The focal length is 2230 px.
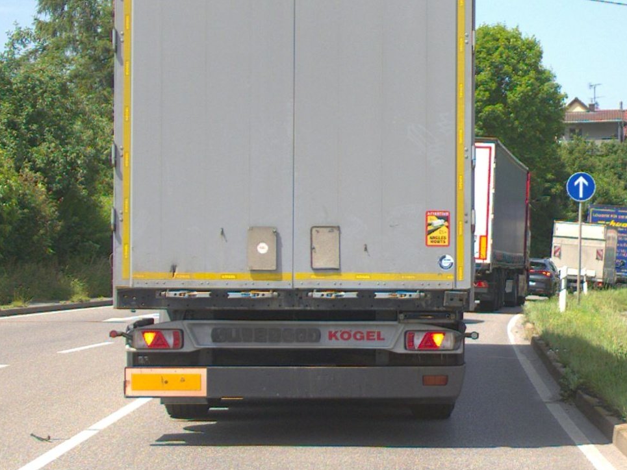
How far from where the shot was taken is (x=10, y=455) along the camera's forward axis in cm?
1521

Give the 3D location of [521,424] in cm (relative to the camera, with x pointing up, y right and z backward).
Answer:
(-152, 167, -1789)

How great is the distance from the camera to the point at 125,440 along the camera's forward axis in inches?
639

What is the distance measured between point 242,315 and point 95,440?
6.62 feet

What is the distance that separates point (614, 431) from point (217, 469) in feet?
13.4

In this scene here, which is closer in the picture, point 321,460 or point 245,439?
point 321,460

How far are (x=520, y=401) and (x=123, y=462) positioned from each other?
6.47 m

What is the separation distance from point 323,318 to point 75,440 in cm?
333

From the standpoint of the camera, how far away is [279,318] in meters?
19.0

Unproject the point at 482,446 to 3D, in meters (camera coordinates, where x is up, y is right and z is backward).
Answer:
(-1.51, 1.22, -16.00)

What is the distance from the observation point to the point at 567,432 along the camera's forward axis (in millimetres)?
17257

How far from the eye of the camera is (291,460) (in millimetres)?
14921

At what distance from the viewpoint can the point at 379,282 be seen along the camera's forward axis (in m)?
15.4

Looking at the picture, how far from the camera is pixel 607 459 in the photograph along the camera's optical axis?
1508 centimetres

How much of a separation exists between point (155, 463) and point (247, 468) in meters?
0.77

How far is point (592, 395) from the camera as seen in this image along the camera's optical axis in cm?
2029

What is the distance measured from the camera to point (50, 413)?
18712 mm

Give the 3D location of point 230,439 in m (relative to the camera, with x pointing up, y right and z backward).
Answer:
(-1.45, -0.59, -15.98)

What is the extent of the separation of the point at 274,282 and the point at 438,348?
123 cm
